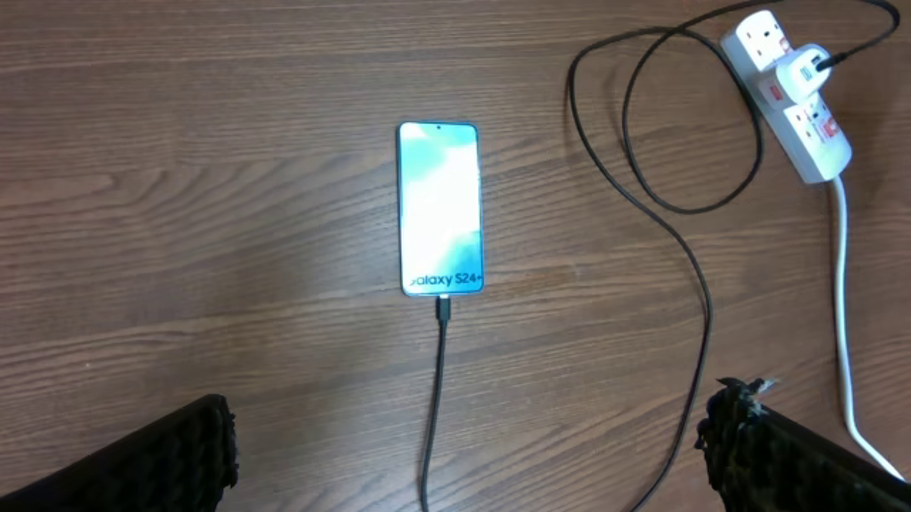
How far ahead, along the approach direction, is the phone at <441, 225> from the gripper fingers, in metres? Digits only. 0.321
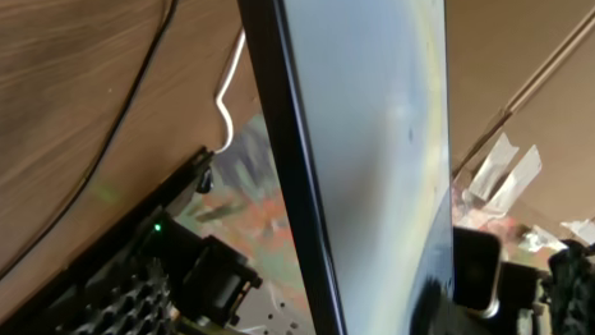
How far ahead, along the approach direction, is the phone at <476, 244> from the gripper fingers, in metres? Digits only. 0.110
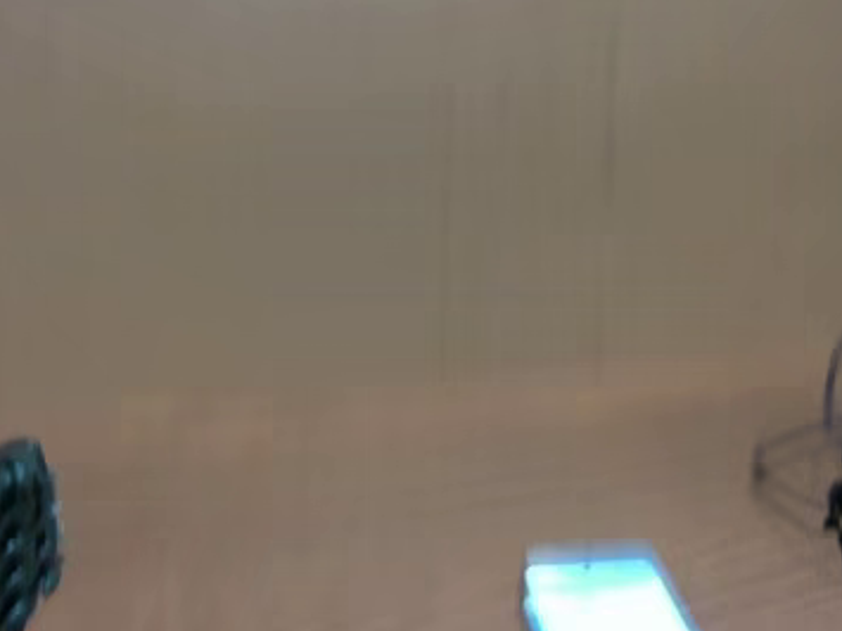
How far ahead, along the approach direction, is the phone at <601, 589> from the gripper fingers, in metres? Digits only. 0.203
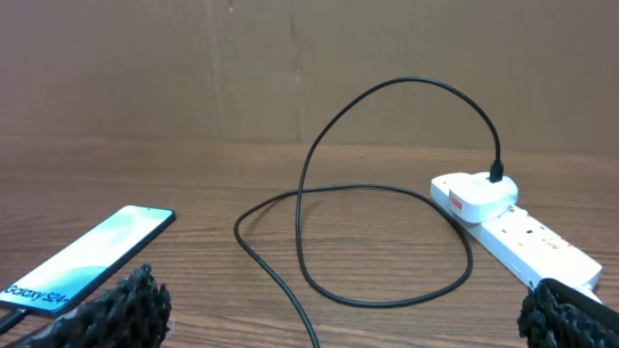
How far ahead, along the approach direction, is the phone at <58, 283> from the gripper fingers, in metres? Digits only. 0.191
